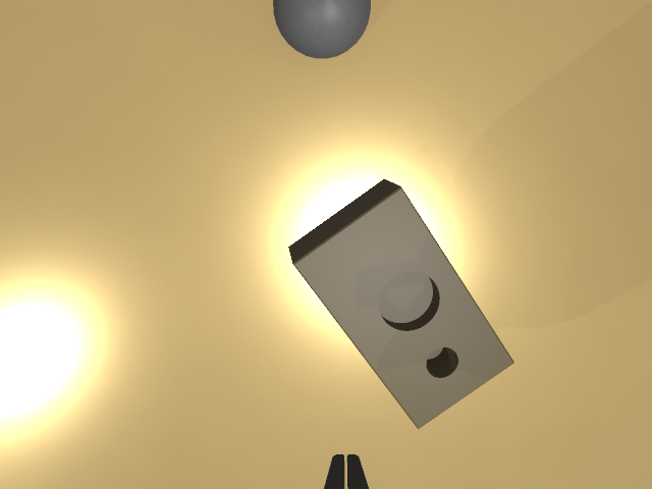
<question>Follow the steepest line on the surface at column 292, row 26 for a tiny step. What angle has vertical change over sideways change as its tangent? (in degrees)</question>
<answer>57</answer>
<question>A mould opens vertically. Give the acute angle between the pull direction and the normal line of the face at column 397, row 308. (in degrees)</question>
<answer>0</answer>
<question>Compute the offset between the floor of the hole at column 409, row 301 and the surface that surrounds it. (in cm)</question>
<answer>0.7</answer>
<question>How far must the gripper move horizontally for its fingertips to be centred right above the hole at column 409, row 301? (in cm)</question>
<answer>4.3</answer>
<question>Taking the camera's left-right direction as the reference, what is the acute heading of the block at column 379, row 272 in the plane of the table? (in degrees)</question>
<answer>55</answer>
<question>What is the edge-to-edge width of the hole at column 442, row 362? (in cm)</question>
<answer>1.1</answer>
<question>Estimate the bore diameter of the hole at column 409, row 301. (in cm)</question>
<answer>2.1</answer>
